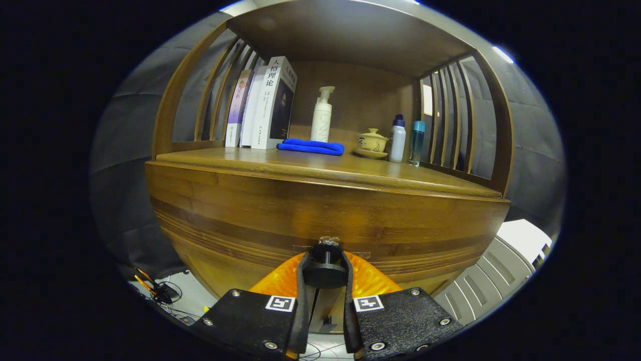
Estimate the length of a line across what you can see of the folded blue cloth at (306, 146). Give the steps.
Actual size ≈ 13.8 cm
Edges: (278, 143), (344, 150)
Apparent size = √((344 − 278)² + (150 − 143)²) = 66 px
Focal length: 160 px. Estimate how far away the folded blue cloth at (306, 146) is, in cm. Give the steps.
Depth = focal length × actual size ÷ apparent size = 160 × 13.8 ÷ 66 = 33.5 cm
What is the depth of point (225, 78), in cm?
22.3
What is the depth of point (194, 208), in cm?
15.5
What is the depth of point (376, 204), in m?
0.141
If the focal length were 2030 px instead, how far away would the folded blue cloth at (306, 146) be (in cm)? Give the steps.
Depth = focal length × actual size ÷ apparent size = 2030 × 13.8 ÷ 66 = 424.5 cm
